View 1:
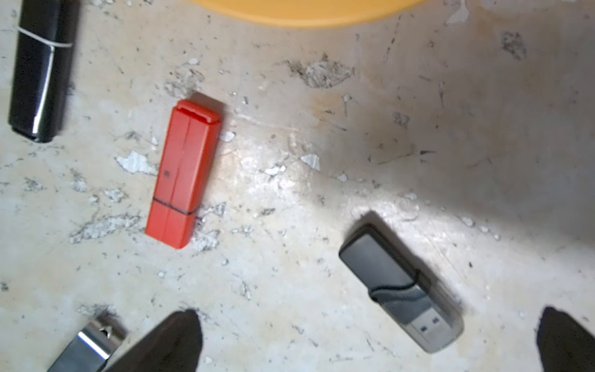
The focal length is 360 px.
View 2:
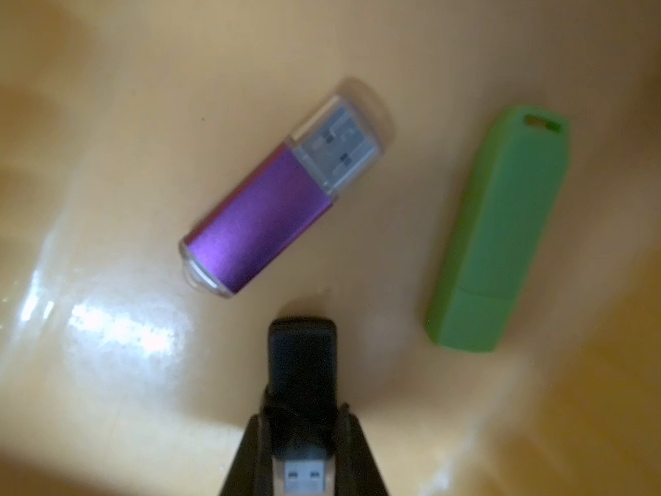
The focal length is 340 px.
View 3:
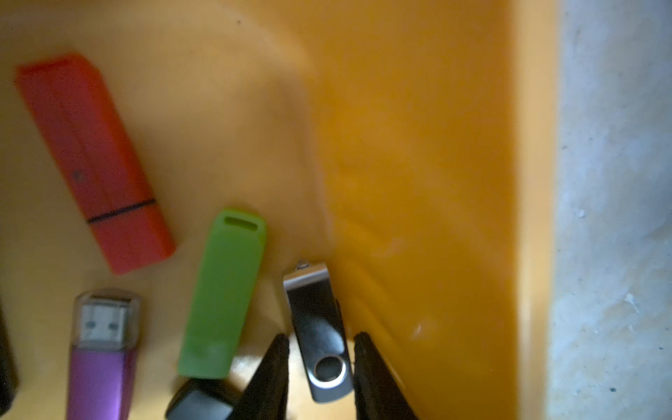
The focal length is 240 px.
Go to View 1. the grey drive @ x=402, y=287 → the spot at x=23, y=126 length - 15.7 centimeters
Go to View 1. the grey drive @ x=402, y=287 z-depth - 13.4 centimeters
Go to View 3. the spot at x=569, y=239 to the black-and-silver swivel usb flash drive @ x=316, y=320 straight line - 13.1 centimeters
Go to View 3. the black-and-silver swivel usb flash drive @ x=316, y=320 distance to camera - 8.8 centimeters
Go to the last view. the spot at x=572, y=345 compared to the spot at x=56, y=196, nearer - The spot at x=56, y=196
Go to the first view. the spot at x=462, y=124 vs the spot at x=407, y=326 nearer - The spot at x=462, y=124
